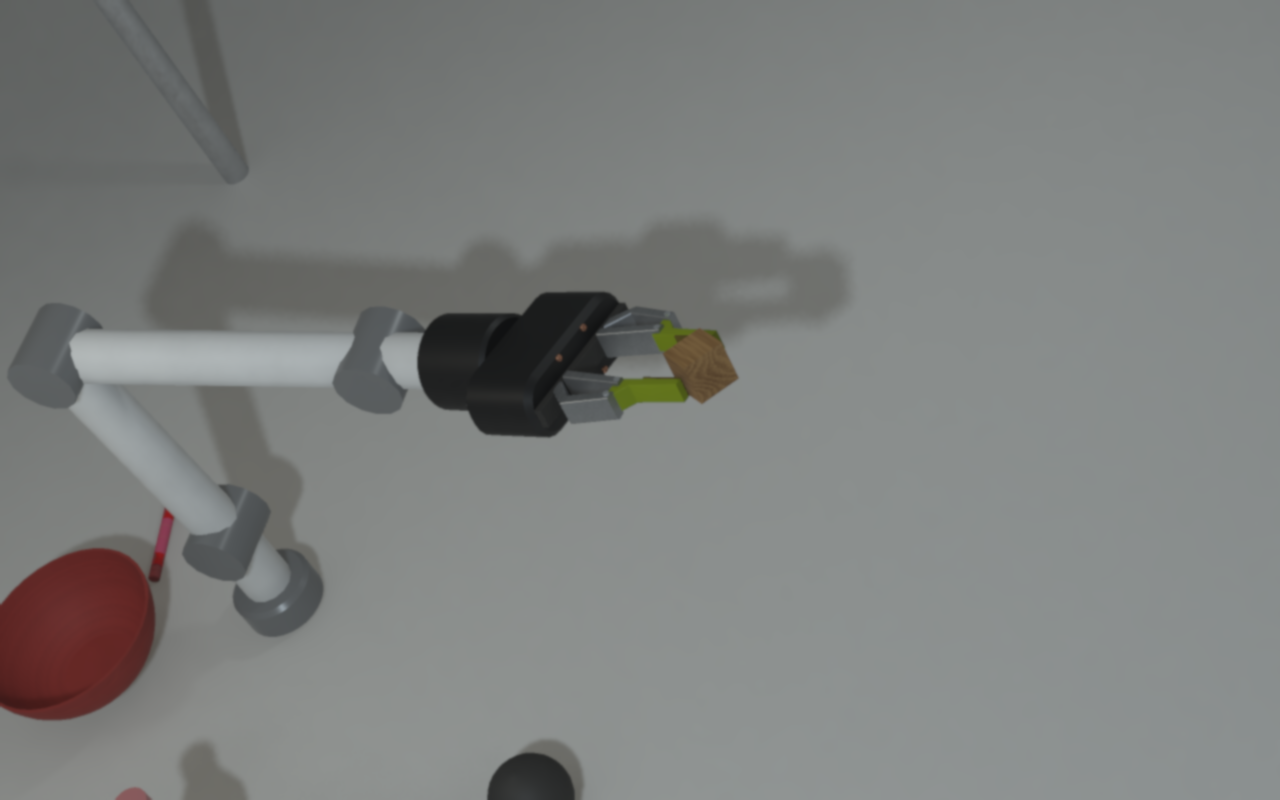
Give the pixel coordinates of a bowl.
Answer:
(74, 635)

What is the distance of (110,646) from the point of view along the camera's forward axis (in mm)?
2213

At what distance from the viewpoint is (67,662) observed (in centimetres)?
222.1

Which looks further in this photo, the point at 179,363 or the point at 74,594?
the point at 74,594

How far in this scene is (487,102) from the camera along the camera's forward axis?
98.24 inches

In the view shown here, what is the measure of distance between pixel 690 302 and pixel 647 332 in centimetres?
46.2

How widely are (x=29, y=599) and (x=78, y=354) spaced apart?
39.8 centimetres

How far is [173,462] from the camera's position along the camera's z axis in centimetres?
200.9

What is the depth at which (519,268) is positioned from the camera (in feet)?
7.623

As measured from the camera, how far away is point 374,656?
2.092 m

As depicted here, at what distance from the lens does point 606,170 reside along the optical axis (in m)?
2.362

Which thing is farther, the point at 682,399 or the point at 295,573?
the point at 295,573

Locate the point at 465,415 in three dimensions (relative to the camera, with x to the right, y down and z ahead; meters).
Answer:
(-0.156, 0.014, 2.229)

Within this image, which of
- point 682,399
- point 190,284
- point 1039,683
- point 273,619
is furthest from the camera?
point 190,284

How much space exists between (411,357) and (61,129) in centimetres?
105.3

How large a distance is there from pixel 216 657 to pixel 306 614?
93mm

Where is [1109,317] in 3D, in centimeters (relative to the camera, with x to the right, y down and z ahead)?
(37.8, -6.6, 201.6)

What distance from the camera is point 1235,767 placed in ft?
5.653
